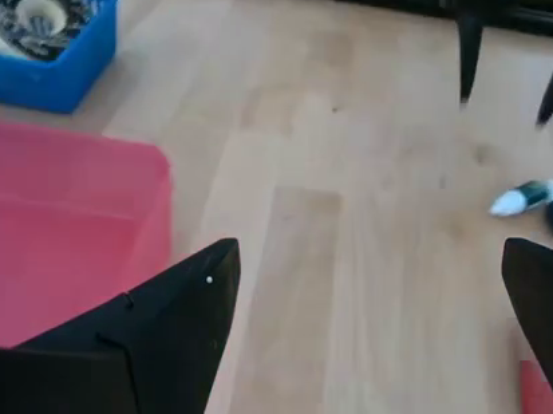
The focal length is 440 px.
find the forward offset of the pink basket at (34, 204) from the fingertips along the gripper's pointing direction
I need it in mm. Approximately 163 mm.
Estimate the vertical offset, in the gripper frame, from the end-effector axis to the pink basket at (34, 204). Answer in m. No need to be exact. It's 0.06 m down in the gripper's frame.
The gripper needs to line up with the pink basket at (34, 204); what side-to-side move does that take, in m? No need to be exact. 0.21 m to the left, roughly.
